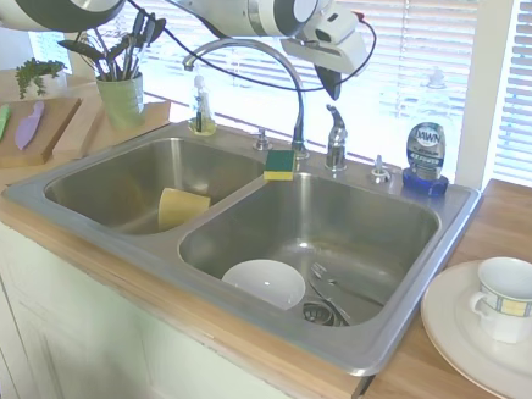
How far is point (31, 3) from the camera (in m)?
0.36
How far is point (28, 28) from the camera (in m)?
0.42
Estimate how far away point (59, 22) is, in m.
0.38
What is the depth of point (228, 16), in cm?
74.0
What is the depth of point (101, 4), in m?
0.39
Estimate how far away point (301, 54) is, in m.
0.92
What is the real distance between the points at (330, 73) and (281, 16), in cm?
23.3
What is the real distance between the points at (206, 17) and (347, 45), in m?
0.24
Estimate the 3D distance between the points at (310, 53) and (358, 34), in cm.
11.4
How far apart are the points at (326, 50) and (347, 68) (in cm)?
5.2
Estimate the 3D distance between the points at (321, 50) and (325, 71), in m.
0.06
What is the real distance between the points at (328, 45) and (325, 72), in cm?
10.8
